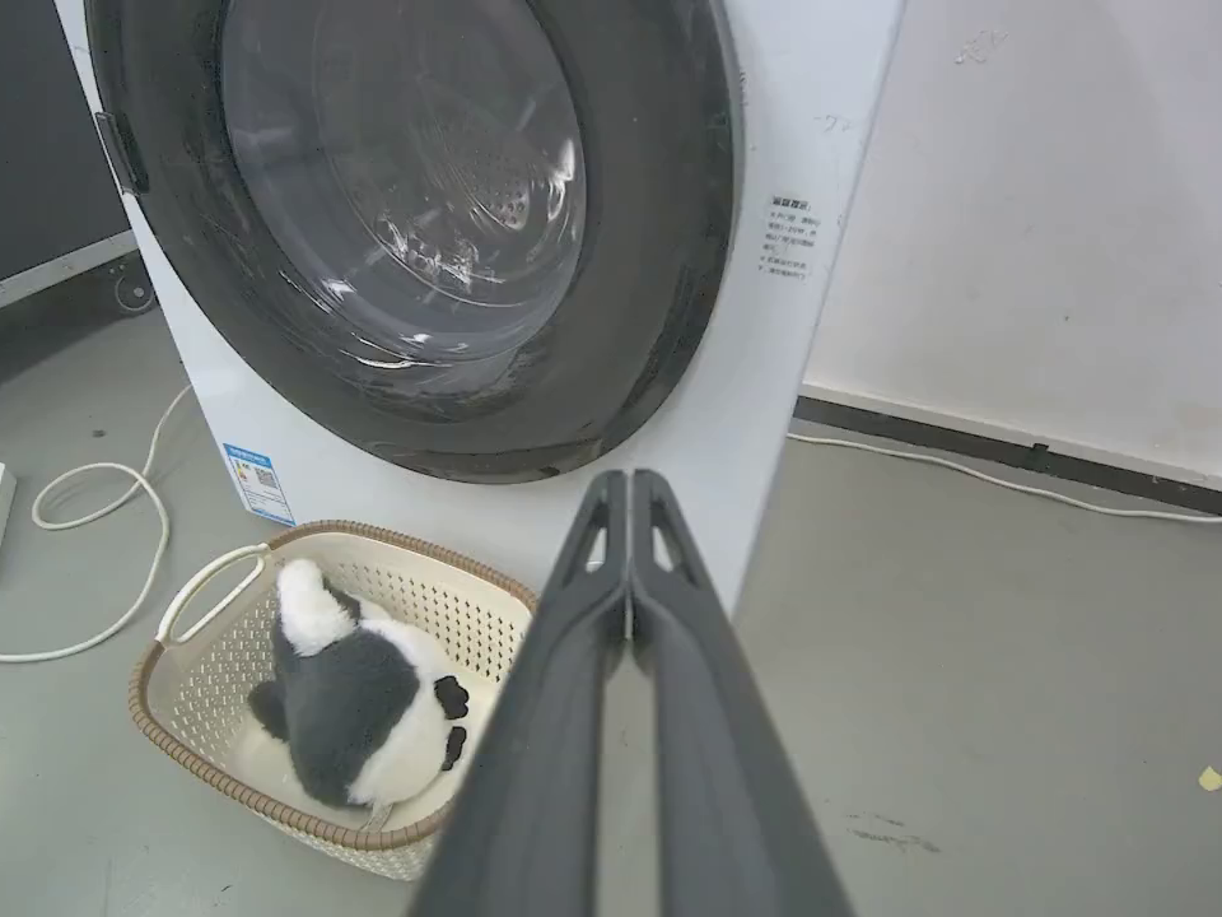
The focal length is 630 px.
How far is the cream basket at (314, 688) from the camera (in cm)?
51.4
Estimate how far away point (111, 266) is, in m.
1.15
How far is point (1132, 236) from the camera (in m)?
0.74
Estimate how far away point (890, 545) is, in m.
0.83
